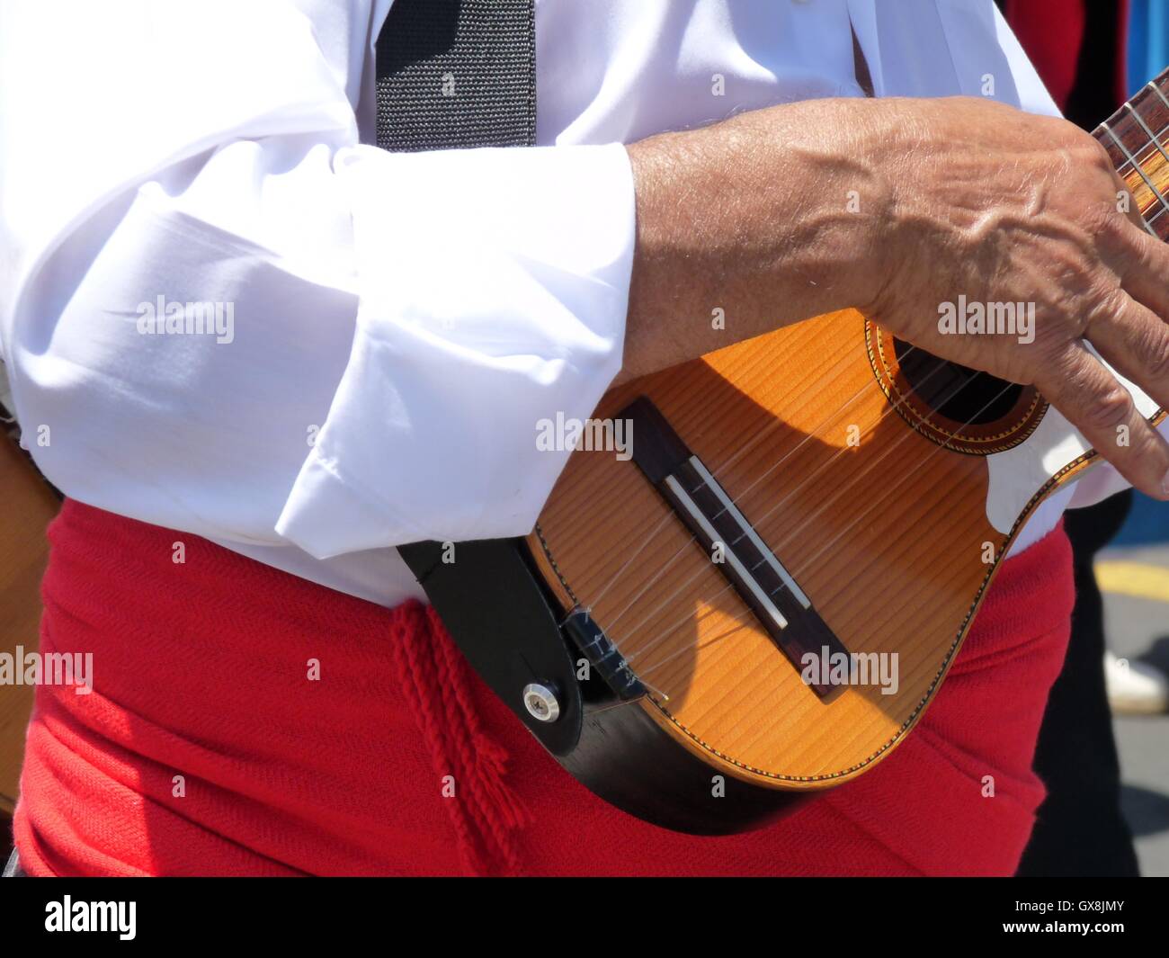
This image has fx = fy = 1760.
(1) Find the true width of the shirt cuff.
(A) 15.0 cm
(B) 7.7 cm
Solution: B
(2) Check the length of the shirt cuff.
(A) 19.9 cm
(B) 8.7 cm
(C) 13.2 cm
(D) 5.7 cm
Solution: C
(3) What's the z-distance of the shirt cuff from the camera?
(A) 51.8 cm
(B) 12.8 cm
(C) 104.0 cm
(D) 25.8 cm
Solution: A
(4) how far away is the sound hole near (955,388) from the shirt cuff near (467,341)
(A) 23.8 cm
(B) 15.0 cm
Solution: A
